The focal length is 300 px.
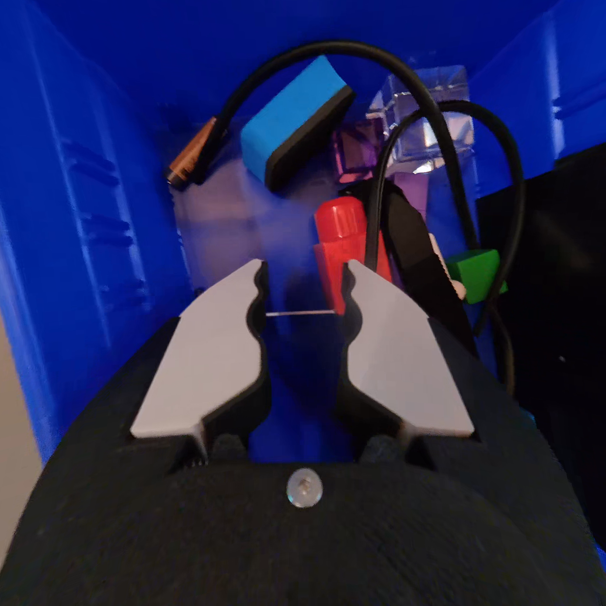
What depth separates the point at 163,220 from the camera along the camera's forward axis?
0.485ft

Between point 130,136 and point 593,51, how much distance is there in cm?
19.4

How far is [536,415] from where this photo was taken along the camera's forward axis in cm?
17.4

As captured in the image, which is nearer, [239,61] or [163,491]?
[163,491]

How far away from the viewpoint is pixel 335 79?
116mm

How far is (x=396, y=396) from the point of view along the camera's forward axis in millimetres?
70

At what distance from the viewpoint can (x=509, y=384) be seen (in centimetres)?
17.8

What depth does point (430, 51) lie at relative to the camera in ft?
0.43

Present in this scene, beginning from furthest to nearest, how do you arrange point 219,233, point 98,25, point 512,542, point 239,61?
point 219,233, point 239,61, point 98,25, point 512,542

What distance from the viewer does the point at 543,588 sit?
0.136ft

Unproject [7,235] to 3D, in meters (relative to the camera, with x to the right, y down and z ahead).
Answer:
(-0.068, -0.016, 0.070)

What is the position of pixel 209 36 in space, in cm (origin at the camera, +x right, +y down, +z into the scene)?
(-3.5, -10.0, 10.6)

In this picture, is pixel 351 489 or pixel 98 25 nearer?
pixel 351 489

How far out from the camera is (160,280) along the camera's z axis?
135 millimetres

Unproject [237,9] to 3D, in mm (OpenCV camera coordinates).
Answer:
(-23, -102, 97)

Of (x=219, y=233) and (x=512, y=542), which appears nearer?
(x=512, y=542)

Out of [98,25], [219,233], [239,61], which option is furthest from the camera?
[219,233]

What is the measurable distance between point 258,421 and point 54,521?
4.0cm

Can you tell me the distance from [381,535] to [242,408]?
0.04 metres

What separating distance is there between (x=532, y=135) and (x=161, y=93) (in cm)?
17.7

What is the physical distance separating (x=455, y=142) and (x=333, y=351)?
0.13 meters

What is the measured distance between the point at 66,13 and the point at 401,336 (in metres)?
0.14

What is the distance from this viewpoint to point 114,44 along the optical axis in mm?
103
